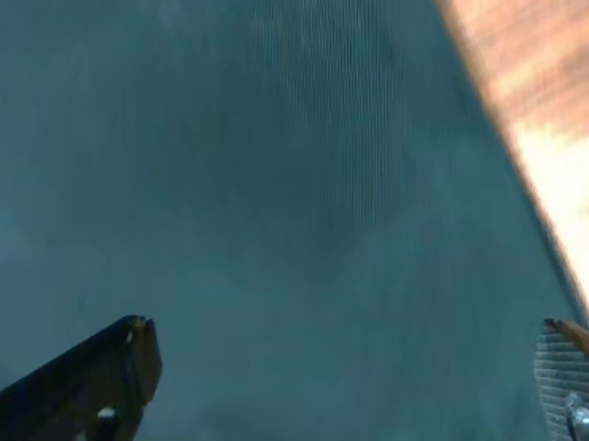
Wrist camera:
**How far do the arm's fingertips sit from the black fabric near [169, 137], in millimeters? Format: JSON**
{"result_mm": 99}

